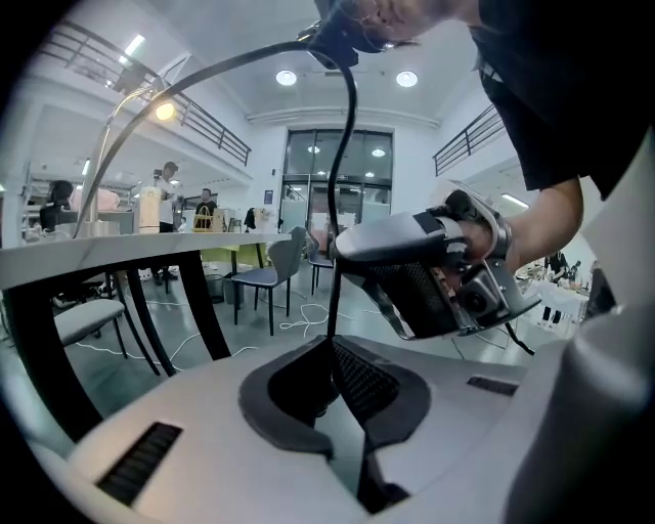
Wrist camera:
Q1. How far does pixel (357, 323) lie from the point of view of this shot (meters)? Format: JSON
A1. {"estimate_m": 1.36}

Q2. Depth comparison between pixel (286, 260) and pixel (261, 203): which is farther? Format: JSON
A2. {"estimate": "pixel (261, 203)"}

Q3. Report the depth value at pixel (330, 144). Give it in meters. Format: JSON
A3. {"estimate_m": 4.34}

